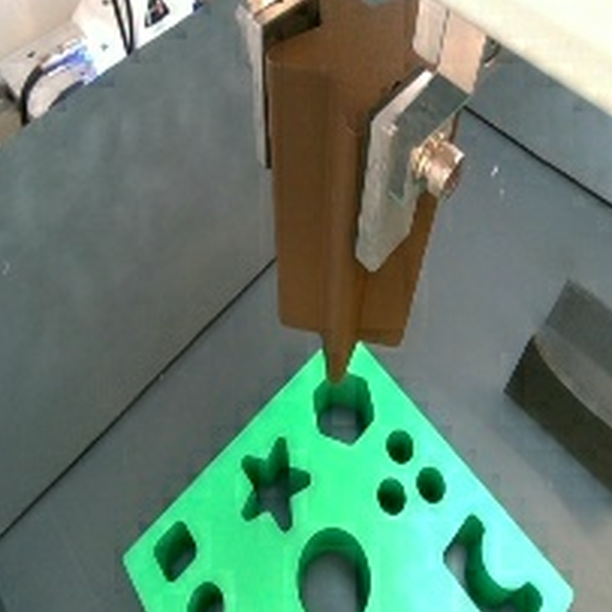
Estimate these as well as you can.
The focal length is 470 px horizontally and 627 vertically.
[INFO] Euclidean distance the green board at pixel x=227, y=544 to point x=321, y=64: 302 mm
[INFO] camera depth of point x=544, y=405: 432 mm
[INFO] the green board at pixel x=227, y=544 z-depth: 360 mm
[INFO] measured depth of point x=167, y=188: 458 mm
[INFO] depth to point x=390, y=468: 383 mm
